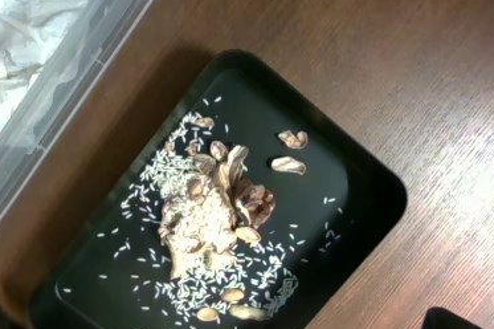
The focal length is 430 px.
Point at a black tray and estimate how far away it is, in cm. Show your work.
Pixel: (89, 316)
Endpoints: (124, 175), (309, 321)
Apparent size = √((309 - 124)² + (321 - 175)²) = 236 px
Actual size ≈ 19.7 cm
Distance = focal length × actual size / apparent size = 430 × 19.7 / 236 = 35.9 cm
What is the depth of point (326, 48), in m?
0.349
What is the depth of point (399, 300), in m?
0.383
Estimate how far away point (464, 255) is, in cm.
37.7
